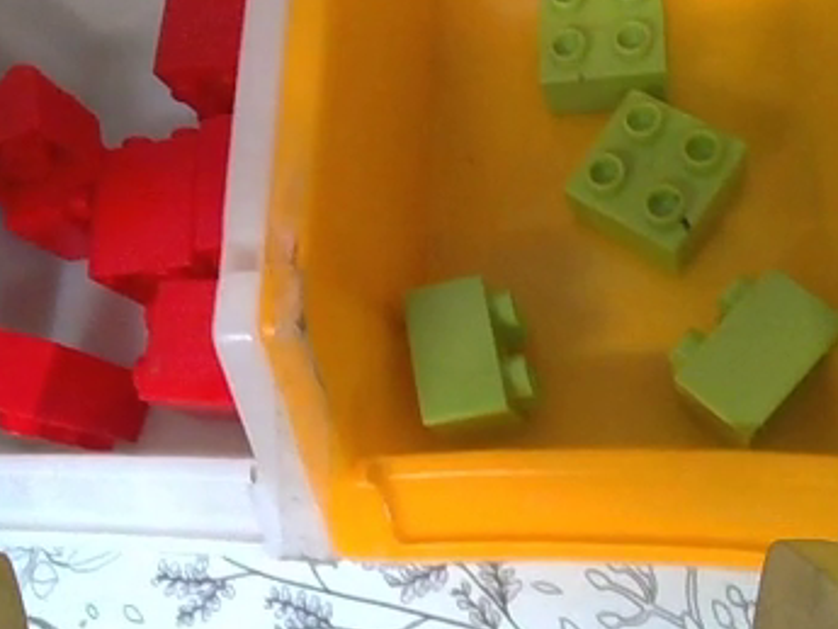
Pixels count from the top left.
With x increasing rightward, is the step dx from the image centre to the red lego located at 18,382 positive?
no

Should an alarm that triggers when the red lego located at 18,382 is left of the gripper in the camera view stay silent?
no

